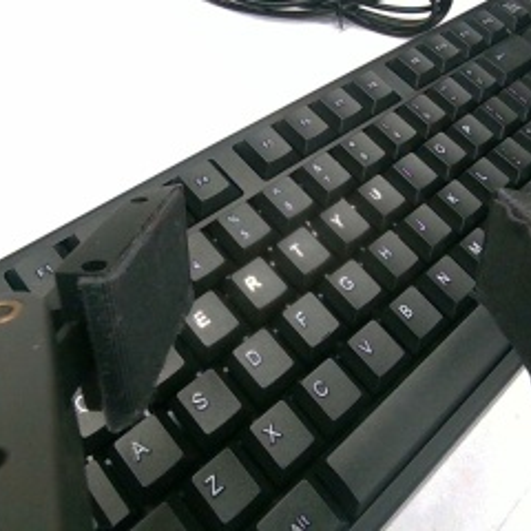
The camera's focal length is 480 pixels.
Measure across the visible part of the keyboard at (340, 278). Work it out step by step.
Real size ≈ 13.1 cm
Opposite edges: (256, 121), (437, 456)
Apparent size = √((437 − 256)² + (456 − 121)²) = 381 px
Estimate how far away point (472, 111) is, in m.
0.202
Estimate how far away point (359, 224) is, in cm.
16.3
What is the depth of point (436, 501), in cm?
14.4
